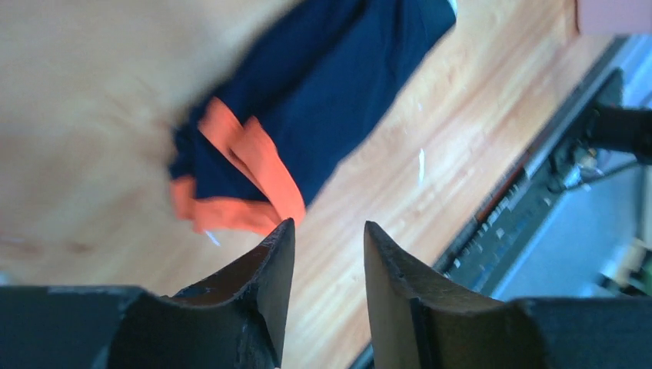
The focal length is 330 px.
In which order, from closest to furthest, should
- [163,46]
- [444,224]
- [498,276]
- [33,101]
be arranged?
[33,101] → [163,46] → [444,224] → [498,276]

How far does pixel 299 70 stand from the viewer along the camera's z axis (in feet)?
0.65

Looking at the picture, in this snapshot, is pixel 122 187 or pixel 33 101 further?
pixel 122 187

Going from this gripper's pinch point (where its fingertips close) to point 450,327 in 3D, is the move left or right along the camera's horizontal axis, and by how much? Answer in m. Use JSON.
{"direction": "right", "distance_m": 0.018}

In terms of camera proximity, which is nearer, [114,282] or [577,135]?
[114,282]

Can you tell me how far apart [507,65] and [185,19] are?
0.31m

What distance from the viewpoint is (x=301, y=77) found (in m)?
0.19

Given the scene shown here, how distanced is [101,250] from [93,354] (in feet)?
0.61

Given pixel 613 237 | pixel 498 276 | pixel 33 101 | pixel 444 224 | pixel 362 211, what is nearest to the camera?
pixel 33 101

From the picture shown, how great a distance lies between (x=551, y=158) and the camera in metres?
0.45

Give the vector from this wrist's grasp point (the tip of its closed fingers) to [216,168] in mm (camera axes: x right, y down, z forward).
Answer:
(-64, -28, 38)

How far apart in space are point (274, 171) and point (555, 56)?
0.39 metres

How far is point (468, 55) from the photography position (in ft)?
1.01

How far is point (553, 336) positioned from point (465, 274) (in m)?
0.41

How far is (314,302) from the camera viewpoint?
282 millimetres

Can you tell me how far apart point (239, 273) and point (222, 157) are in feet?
0.38

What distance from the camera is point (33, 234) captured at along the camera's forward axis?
163mm

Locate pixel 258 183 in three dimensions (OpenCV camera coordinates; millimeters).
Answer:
(-41, -3, 188)

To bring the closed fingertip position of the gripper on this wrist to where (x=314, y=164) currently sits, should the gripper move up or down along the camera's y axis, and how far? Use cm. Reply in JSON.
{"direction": "up", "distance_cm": 3.2}

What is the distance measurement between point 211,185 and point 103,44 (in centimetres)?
8.6

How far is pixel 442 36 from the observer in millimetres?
226

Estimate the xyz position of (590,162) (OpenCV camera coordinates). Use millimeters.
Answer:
(397, -39, 505)

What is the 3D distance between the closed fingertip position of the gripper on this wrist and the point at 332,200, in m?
0.11

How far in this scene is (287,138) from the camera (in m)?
0.19

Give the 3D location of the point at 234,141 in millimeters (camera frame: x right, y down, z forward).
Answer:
(-51, -25, 175)

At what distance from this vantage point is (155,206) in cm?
19.2
